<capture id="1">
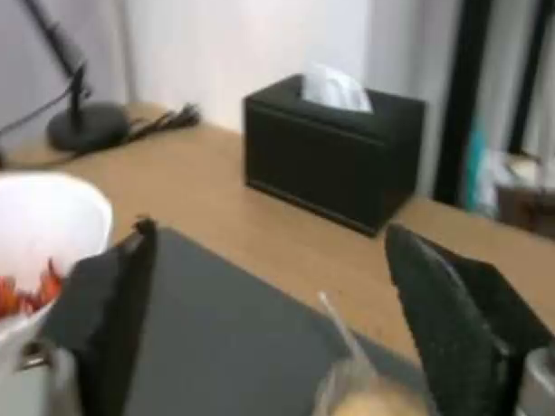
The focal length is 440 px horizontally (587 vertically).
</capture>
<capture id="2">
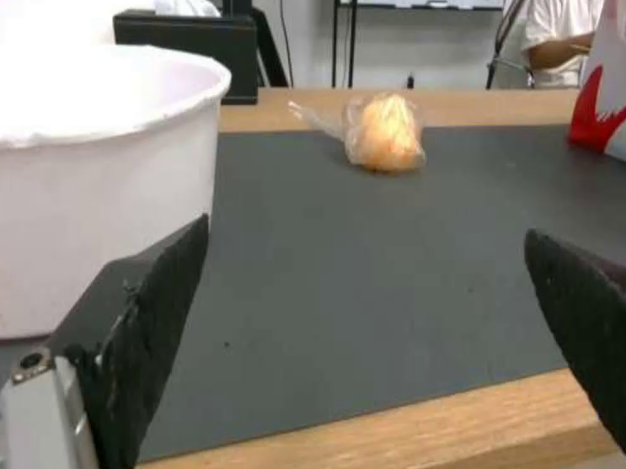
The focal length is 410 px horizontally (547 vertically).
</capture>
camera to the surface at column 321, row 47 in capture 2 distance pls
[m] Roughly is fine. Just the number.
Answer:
2.93
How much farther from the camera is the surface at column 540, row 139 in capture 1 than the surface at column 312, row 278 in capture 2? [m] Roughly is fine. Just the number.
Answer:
1.19
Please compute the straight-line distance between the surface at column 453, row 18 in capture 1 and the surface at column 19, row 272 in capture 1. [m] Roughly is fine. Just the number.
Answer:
0.72
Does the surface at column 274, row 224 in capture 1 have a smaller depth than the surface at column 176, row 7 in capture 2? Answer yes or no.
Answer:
Yes.
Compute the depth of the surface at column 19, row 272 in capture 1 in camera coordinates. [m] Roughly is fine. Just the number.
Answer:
0.41
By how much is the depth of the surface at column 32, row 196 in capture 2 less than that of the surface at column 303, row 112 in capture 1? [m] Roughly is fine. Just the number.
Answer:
0.33
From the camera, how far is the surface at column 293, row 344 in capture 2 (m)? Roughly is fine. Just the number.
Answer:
0.24
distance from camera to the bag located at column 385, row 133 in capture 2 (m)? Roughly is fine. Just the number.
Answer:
0.43
